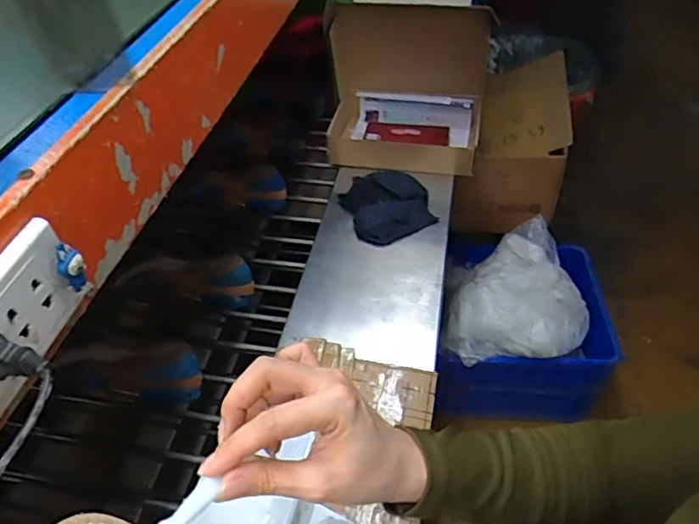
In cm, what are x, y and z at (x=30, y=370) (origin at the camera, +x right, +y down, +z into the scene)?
(-17.5, 6.0, 29.5)

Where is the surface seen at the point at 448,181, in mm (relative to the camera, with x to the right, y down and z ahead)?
(208, -170, 1125)

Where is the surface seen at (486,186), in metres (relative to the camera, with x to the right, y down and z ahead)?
(0.367, -0.203, 1.433)

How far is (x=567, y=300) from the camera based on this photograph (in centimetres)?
137.6

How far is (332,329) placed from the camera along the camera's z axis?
2.820ft

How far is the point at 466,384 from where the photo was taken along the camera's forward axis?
1.44 metres

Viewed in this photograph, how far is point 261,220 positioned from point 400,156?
1.054 feet

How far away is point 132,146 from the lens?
43.6 centimetres

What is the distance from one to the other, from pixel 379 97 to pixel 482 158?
33.5 centimetres

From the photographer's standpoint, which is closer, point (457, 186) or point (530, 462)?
point (530, 462)

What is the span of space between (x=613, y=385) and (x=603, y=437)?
1.45m

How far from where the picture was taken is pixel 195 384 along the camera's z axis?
81.8 centimetres

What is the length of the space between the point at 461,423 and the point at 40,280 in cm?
141.1

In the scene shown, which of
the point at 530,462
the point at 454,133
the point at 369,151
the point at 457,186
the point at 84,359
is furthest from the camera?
the point at 457,186

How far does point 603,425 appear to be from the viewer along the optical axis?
1.371 feet

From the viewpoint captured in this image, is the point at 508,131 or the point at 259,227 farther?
the point at 508,131

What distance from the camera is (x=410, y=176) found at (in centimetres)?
108.4

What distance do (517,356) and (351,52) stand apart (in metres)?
0.83

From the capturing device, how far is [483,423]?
1.59 m

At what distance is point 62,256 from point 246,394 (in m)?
0.15

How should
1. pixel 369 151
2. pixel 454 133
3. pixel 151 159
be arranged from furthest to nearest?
1. pixel 454 133
2. pixel 369 151
3. pixel 151 159

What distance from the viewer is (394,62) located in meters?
1.28

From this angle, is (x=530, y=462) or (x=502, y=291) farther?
(x=502, y=291)
